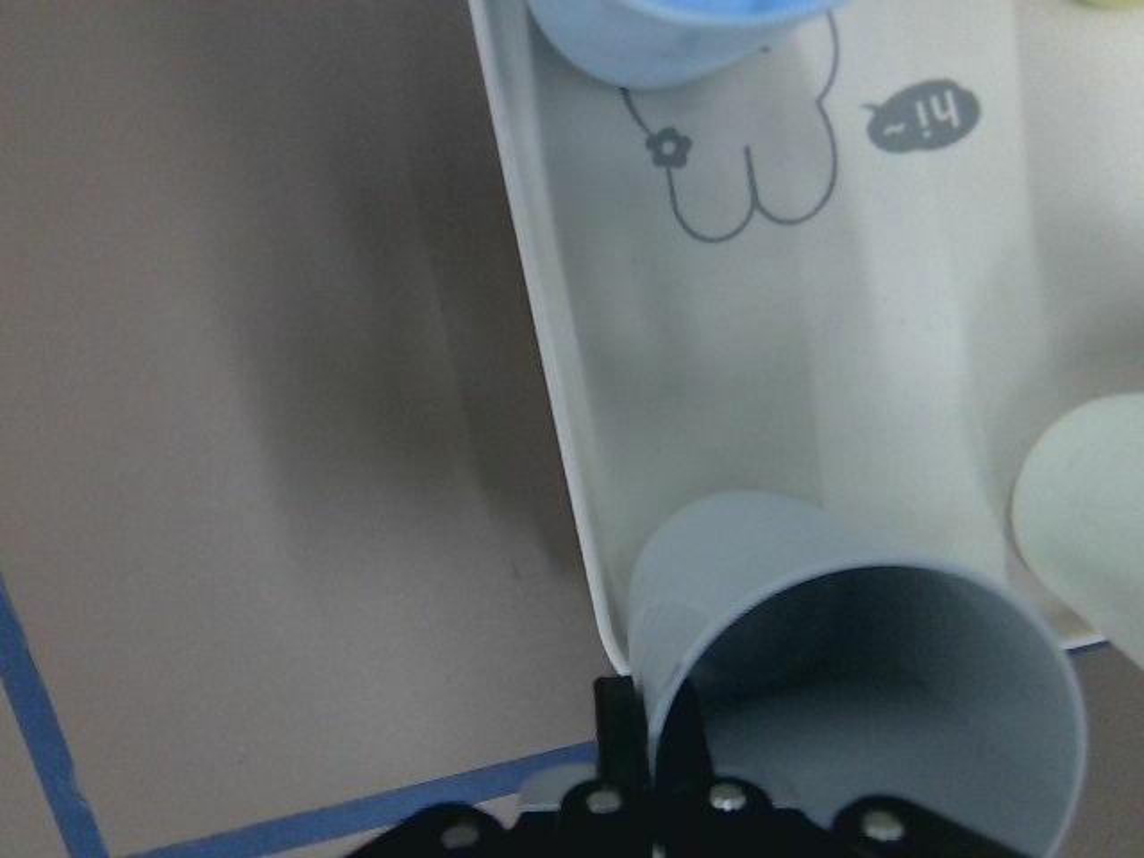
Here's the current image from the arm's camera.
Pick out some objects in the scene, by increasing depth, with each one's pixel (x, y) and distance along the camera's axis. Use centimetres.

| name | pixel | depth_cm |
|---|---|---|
| white cup | [1076, 513] | 20.1 |
| blue tape | [25, 689] | 21.1 |
| white tray | [855, 267] | 21.3 |
| blue tape | [365, 814] | 22.6 |

